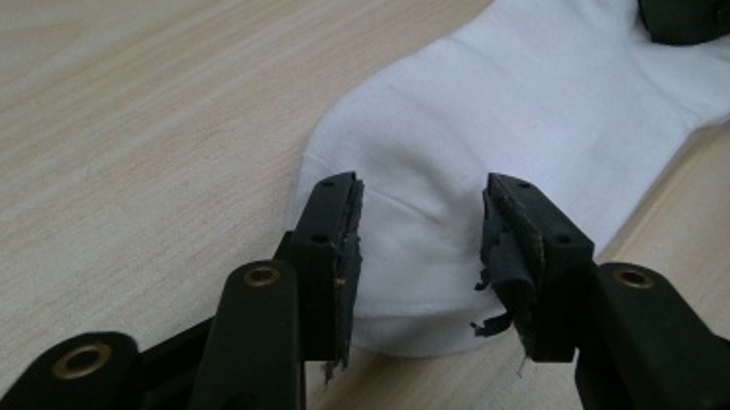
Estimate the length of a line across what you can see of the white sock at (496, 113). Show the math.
Real span ~ 8.0 cm
Edges: (438, 39), (603, 247)
Apparent span = sqrt((603 - 438)**2 + (247 - 39)**2) = 265 px
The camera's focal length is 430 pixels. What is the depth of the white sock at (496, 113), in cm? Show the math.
Depth = focal length * real span / apparent span = 430 * 8.0 / 265 = 13.0 cm
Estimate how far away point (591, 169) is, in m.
0.124
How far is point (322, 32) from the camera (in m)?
0.150
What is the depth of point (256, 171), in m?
0.122
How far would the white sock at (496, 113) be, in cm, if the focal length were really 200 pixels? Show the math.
Depth = focal length * real span / apparent span = 200 * 8.0 / 265 = 6.0 cm
